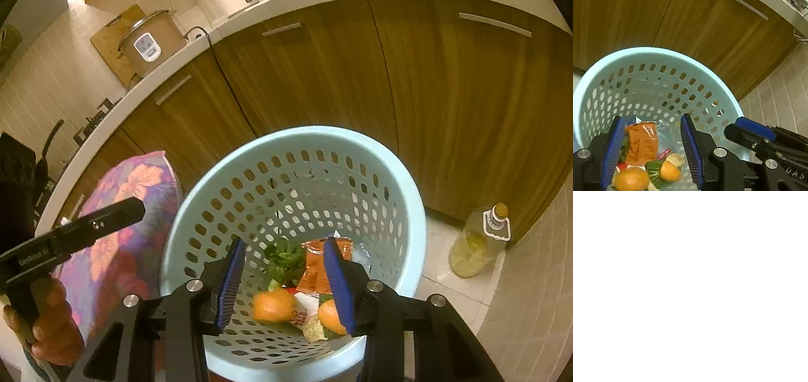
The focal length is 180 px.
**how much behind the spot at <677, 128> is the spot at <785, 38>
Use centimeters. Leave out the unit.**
16

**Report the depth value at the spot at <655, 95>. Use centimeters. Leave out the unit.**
37

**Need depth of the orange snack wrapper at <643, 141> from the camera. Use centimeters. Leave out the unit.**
36

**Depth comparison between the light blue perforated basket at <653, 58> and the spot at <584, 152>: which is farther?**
light blue perforated basket at <653, 58>

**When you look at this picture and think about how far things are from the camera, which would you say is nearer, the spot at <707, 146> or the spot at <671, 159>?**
spot at <707, 146>

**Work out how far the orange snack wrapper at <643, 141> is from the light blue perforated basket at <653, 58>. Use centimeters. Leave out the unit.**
18

